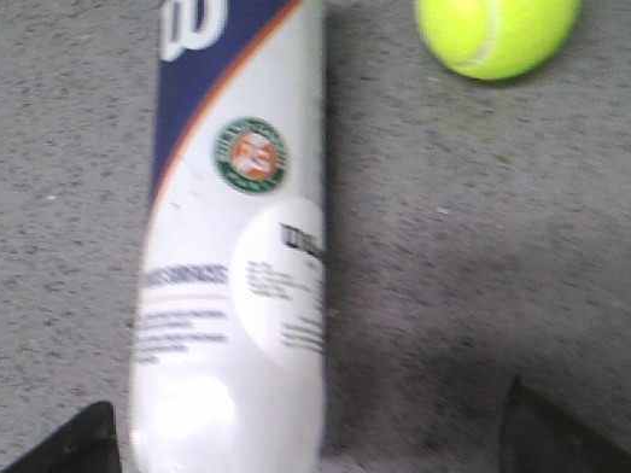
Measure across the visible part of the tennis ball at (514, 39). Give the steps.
Real size ≈ 5.9 cm
Edges: (424, 39), (565, 39)
Size in pixels = 565 − 424 = 141 px
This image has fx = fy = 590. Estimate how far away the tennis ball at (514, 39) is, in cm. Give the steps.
Depth = focal length × real size / size in pixels = 590 × 5.9 / 141 = 24.7 cm
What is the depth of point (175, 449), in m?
0.201
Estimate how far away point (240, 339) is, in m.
0.205
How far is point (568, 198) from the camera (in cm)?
27.0
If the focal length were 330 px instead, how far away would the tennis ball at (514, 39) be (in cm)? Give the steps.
Depth = focal length × real size / size in pixels = 330 × 5.9 / 141 = 13.8 cm
